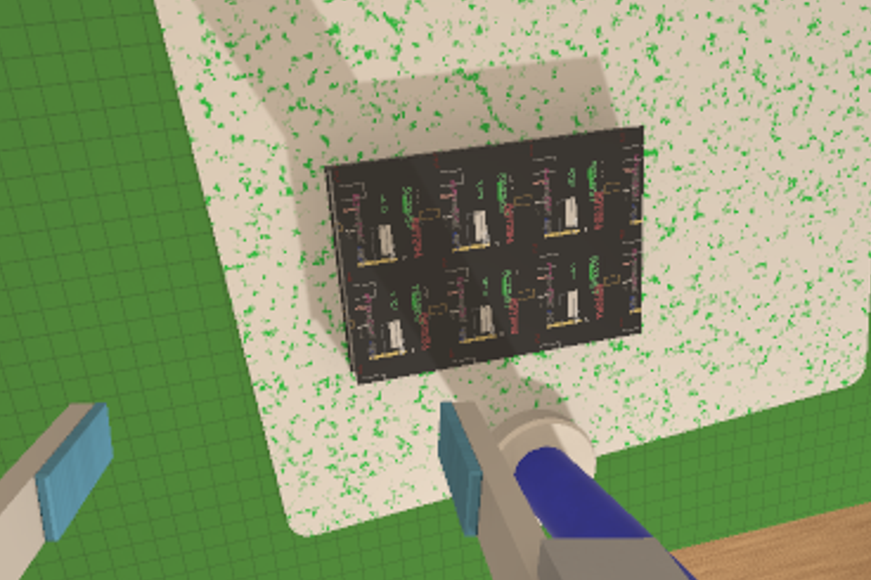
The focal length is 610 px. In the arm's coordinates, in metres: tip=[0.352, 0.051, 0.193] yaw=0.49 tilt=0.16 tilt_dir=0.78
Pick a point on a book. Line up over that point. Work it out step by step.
Book: at (488, 252)
Going straight down, the gripper lands at: (246, 245)
Gap right in the picture ~ 0.156 m
Gap up in the picture ~ -0.004 m
Picture right, in the arm's axes = (cos(yaw), sin(yaw)) = (cos(0.49), sin(0.49)) = (0.882, 0.471)
Picture up, in the arm's axes = (-sin(yaw), cos(yaw)) = (-0.471, 0.882)
Move = gap right * picture right + gap up * picture up = 0.156 * (0.882, 0.471) + (-0.004) * (-0.471, 0.882) = (0.139, 0.070) m
New position = tip + move = (0.352, 0.051) + (0.139, 0.070) = (0.491, 0.121) m
Length of the move = sqrt(0.139**2 + 0.070**2) = 0.156 m
Lined up to begin with (within 0.02 m)? 0.156 >= 0.02, so no
